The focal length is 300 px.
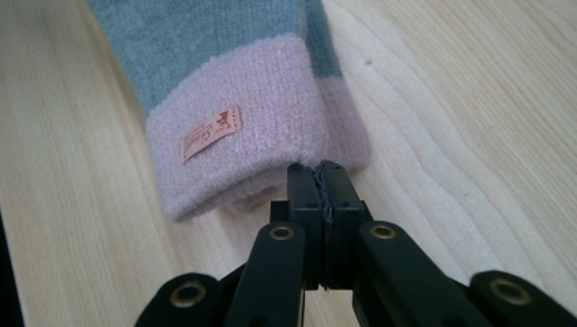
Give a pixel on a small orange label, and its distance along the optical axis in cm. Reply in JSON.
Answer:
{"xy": [210, 134], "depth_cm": 13.3}

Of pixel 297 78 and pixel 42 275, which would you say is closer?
pixel 297 78

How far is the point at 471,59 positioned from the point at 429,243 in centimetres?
11.0

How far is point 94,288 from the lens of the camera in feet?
0.513

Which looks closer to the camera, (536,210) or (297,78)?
(297,78)

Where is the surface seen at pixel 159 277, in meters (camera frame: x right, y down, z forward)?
(-0.067, 0.060, 0.155)

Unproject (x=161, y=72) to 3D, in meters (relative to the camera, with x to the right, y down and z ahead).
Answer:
(-0.068, -0.048, 0.157)

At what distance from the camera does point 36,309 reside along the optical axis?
6.15 inches

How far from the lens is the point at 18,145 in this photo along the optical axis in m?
0.182

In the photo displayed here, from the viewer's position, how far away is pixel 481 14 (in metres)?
0.179

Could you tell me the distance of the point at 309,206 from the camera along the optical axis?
0.257 feet

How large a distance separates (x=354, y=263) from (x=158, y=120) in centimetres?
12.3

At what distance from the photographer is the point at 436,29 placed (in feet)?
0.585

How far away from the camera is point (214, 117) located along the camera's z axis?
13.5 centimetres

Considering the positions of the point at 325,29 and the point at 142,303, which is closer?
the point at 142,303

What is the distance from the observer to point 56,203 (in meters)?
0.170

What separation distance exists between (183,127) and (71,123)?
3.68 inches

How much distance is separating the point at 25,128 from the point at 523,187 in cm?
29.0
